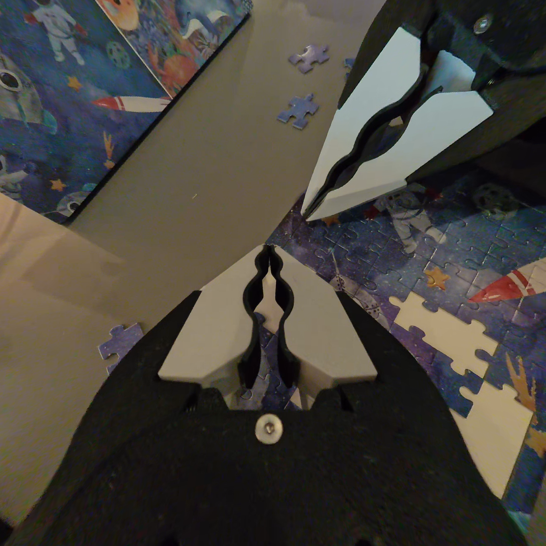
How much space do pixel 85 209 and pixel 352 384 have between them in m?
0.234

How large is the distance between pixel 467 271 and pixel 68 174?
306 millimetres

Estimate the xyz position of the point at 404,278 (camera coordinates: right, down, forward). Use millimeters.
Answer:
(95, 4, 165)

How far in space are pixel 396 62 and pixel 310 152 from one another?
0.091m

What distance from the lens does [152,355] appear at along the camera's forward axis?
70 millimetres

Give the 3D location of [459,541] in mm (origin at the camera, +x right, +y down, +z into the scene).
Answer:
(30, 43, 37)

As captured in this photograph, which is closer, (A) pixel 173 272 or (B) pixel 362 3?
(A) pixel 173 272

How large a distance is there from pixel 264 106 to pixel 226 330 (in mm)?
223

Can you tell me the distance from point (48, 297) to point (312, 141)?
244 millimetres

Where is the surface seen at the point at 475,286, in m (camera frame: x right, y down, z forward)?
(0.142, 0.010, 0.161)

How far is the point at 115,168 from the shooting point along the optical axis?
0.661ft

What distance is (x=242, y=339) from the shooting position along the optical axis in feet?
0.248

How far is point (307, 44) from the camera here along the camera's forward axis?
23.7 cm

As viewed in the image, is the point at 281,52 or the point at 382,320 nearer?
the point at 382,320

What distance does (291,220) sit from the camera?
0.182 metres

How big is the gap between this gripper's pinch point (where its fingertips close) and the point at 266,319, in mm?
48

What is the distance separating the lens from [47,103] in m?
0.160

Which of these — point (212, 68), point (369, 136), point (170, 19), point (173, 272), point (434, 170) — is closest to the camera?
point (434, 170)

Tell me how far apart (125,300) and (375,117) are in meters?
0.199

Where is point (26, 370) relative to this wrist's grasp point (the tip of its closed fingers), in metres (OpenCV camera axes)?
(-0.168, 0.081, 0.004)

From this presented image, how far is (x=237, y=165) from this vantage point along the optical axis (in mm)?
198

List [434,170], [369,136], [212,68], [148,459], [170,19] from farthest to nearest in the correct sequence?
[212,68], [170,19], [369,136], [434,170], [148,459]

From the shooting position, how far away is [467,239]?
0.561 ft

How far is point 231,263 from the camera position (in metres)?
0.174

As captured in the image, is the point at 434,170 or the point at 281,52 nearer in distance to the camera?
the point at 434,170

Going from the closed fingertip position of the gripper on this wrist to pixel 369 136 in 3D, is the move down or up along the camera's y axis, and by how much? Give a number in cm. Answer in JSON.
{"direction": "up", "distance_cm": 6.8}

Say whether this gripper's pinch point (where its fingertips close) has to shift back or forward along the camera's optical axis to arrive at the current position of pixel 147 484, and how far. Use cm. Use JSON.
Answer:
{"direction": "back", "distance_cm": 11.0}
